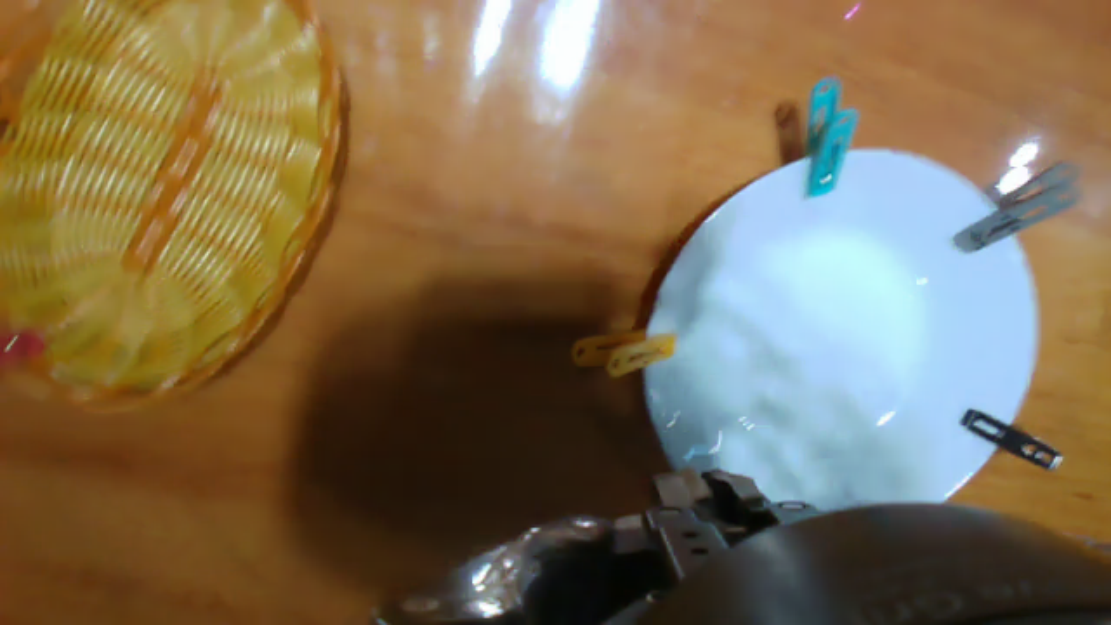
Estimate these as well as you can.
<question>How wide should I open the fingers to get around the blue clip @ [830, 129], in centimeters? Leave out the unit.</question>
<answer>2.1</answer>
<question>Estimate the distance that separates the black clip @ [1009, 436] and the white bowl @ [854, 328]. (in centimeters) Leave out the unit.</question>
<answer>10.1</answer>
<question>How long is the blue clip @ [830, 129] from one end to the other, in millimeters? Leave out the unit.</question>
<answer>52</answer>
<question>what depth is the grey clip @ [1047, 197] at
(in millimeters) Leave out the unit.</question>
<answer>444</answer>
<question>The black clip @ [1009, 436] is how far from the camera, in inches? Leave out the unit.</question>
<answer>17.0</answer>
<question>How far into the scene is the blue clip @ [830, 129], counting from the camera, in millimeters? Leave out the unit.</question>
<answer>380</answer>
